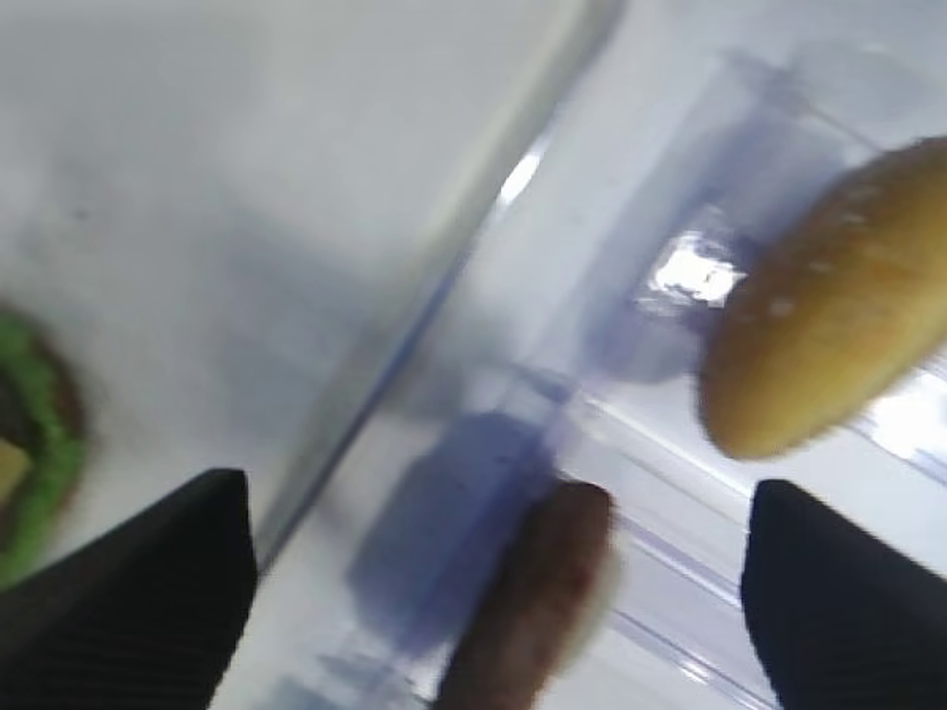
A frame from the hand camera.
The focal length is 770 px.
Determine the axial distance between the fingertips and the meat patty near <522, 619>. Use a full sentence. The approach-axis offset between the TCP and the meat patty near <522, 619> is 2.0 inches.
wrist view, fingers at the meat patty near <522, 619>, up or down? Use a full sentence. To face the meat patty near <522, 619> head-on, the arm should shift in its camera frame down.
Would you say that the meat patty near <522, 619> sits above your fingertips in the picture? No.
